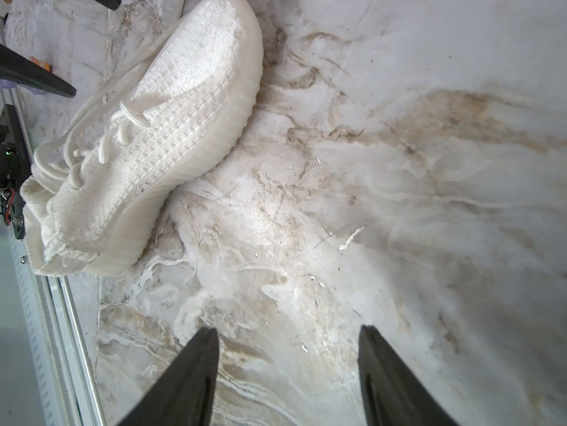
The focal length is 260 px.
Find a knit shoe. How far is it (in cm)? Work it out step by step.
Location: (94, 197)
Opposite edges: (33, 267), (252, 11)
Size in the image = √((252 − 33)² + (267 − 11)²) = 337 px
True size ≈ 22.1 cm
Depth = focal length × true size ÷ size in the image = 260 × 22.1 ÷ 337 = 17.1 cm
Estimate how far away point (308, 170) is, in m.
0.15
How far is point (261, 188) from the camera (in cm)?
17.2
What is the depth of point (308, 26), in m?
0.16
